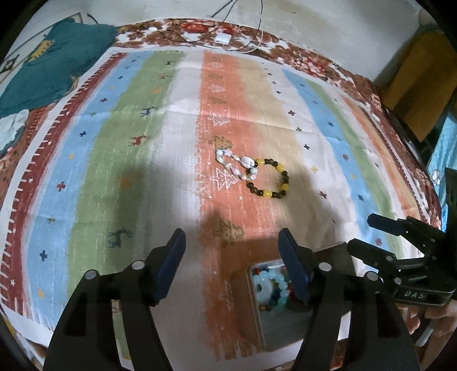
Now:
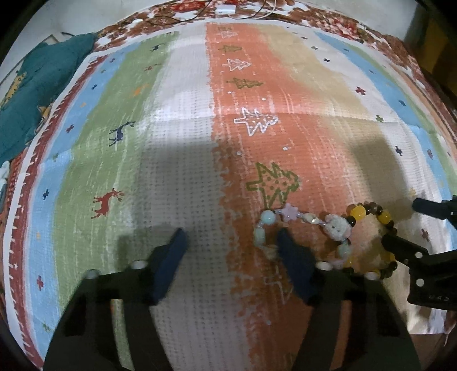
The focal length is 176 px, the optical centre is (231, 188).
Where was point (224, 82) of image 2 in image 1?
[207, 98]
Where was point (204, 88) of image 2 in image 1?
[196, 99]
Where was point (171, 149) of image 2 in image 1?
[176, 124]
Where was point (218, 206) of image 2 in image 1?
[195, 148]
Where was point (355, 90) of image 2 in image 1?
[287, 112]
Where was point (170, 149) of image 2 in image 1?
[176, 124]
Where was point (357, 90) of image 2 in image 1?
[289, 112]
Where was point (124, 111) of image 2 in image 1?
[148, 100]
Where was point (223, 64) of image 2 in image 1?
[208, 87]
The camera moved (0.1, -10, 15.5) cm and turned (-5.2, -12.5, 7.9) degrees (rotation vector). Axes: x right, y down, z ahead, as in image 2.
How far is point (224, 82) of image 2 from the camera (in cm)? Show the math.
Match in image 1: (207, 98)
Lens distortion: too large to triangulate
Depth ~ 18.7 cm
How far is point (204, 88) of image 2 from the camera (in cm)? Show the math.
Match in image 1: (196, 99)
Lens distortion: too large to triangulate
Depth ~ 18.0 cm
